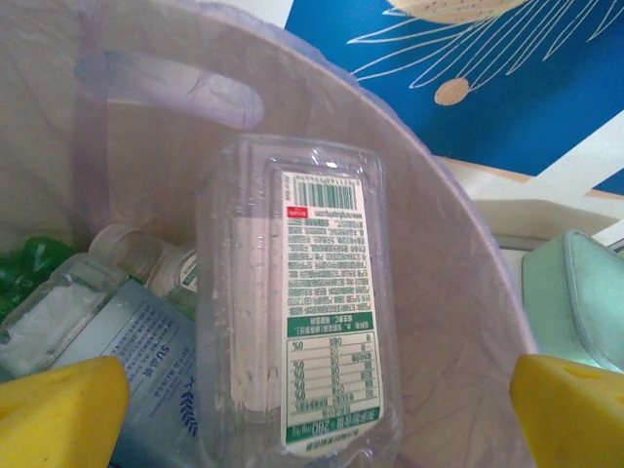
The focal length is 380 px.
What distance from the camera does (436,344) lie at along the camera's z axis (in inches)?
6.78

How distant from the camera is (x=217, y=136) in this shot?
0.215 m

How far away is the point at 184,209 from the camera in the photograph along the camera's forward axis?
0.260 m

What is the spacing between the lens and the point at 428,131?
1.445ft

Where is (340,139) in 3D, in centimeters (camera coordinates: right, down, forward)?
(1.4, -4.7, 19.3)

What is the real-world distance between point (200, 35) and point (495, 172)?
466mm

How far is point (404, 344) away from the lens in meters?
0.189

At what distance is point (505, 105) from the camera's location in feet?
1.377

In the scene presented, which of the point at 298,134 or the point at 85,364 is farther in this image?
the point at 298,134

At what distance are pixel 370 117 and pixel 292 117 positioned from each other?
0.138ft

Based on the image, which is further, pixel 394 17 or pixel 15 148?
pixel 394 17

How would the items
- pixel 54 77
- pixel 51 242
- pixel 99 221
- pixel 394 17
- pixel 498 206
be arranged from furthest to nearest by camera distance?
pixel 498 206 > pixel 394 17 > pixel 99 221 > pixel 51 242 > pixel 54 77

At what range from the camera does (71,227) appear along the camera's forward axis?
0.244 meters

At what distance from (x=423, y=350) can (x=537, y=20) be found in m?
0.326

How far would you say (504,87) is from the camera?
1.305ft

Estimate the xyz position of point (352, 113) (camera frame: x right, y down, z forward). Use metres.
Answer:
(0.019, -0.057, 0.183)

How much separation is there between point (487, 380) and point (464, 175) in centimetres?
42.4
